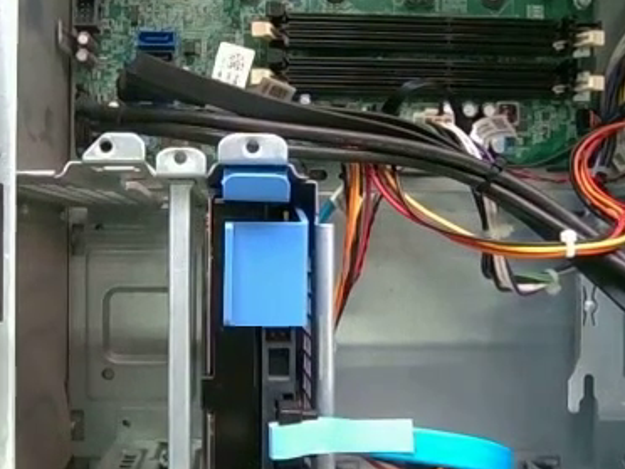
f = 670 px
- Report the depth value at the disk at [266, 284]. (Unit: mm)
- 165mm.
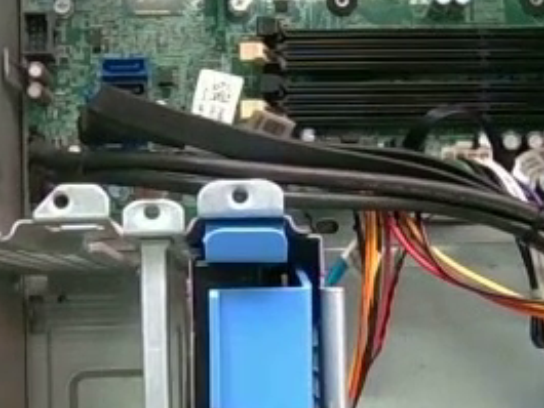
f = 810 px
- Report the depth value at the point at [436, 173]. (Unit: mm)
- 253mm.
